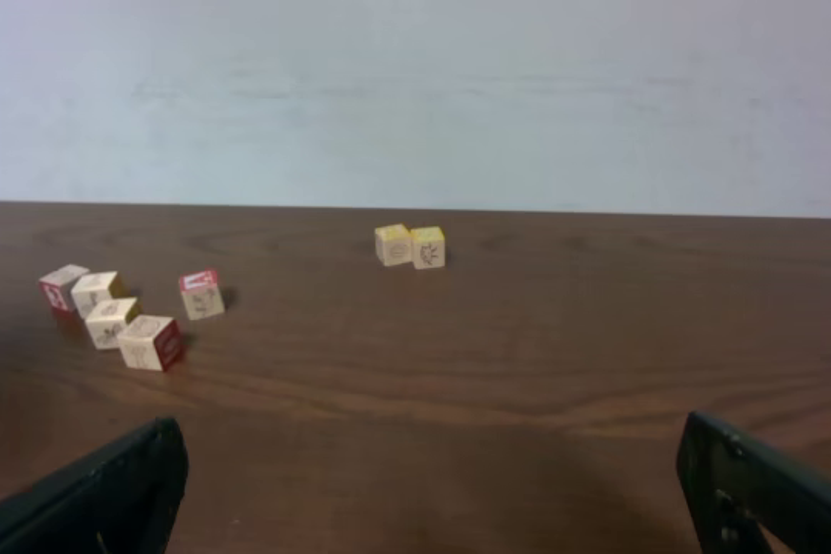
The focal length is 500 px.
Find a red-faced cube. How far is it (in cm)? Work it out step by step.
Position in the image: (59, 282)
Endpoints: (53, 308), (67, 264)
Span in the image = √((67 - 53)² + (308 - 264)²) = 46 px
Real span ≈ 4.1 cm
Distance from the camera = focal length × real span / span in the image = 500 × 4.1 / 46 = 44.6 cm
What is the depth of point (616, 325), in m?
0.406
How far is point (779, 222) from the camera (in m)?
0.564
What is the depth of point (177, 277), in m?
0.499
